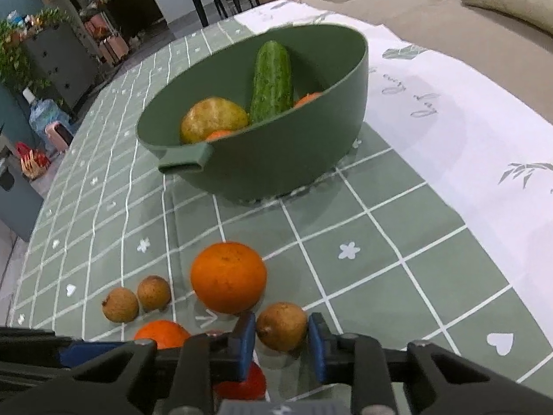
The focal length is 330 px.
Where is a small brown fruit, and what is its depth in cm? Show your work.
Pixel: (282, 325)
Endpoints: (277, 351), (286, 301)
Size in the image = √((286 - 277)² + (351 - 301)²) = 51 px
Physical size ≈ 2.4 cm
Depth = focal length · physical size / size in the image = 330 · 2.4 / 51 = 15.5 cm
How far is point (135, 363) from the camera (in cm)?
7.3
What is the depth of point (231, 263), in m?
0.180
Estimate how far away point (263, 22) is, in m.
0.613
